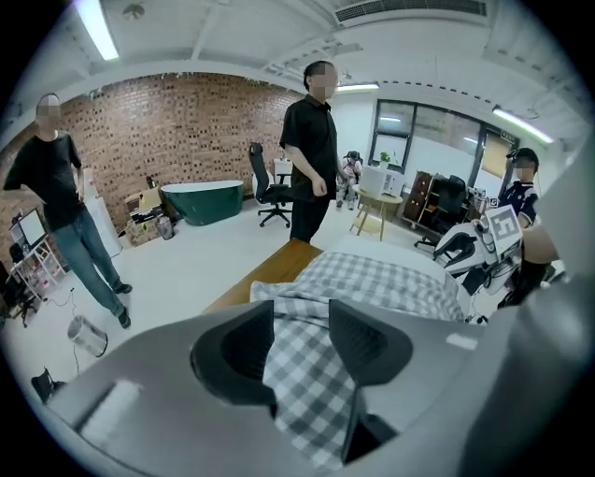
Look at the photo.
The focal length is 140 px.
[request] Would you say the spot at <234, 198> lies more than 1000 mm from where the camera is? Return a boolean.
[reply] True
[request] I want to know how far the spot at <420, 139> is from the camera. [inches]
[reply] It's 103.6 in away.
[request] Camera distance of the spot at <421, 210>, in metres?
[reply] It's about 2.363 m away.
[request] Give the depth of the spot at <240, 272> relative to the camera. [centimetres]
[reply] It's 146.3 cm away.
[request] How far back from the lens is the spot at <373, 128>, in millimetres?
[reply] The camera is 3324 mm from the spot at <373, 128>.
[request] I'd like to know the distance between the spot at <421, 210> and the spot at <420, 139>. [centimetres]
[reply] Looks like 234.3 cm.
